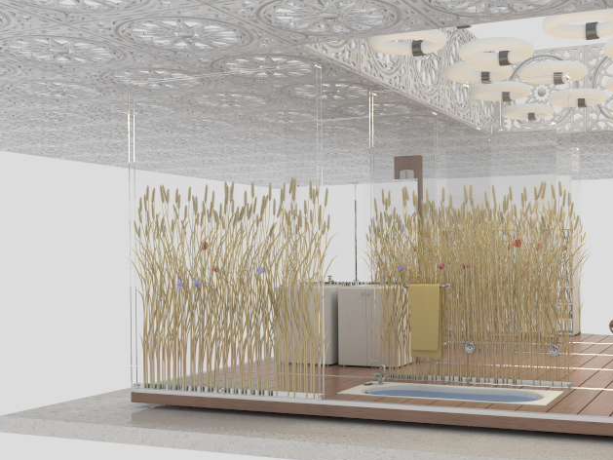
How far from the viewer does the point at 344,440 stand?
5923mm

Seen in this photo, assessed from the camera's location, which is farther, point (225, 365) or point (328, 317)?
point (328, 317)

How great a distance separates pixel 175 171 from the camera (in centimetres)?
732

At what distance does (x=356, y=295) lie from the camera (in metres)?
8.65

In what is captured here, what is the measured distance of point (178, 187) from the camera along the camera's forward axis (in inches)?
288

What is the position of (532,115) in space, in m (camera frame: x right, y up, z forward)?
(1.90, 0.96, 7.17)

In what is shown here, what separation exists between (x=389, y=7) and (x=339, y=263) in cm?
394

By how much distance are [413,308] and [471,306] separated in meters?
0.51

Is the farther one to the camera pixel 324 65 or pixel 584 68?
pixel 584 68

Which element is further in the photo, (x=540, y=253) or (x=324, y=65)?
(x=324, y=65)

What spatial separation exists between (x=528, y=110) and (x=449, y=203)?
3.39 ft

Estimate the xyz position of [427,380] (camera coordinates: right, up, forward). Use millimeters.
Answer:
(1071, -1338, 7575)

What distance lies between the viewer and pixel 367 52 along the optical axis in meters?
8.25

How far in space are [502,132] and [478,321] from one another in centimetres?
163

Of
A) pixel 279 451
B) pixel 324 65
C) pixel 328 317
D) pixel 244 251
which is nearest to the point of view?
pixel 279 451

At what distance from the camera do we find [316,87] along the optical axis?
6723 mm

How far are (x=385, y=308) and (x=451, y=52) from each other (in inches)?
162

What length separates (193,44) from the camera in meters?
6.97

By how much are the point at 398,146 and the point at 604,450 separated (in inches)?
133

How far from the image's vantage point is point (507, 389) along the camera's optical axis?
696 cm

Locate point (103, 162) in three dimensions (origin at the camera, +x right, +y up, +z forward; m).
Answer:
(-3.49, 1.16, 15.39)

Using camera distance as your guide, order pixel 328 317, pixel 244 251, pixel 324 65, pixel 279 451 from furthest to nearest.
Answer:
pixel 328 317 → pixel 324 65 → pixel 244 251 → pixel 279 451

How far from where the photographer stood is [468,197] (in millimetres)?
7415
